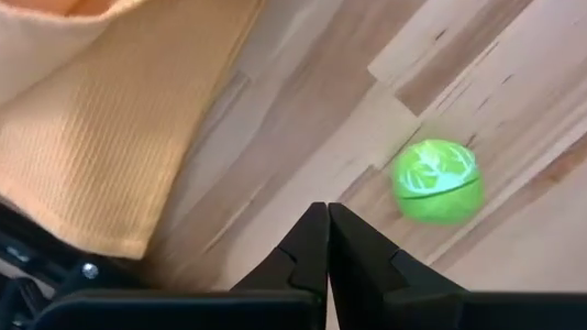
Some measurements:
- Planning a pinch grasp: is the green ball located at column 438, row 185 narrower than the 2 centimeters finger gap? Return a boolean.
- false
- How far is the green ball located at column 438, row 185 from where the picture was taken? Report lengths in cm.
- Around 19.2 centimeters.
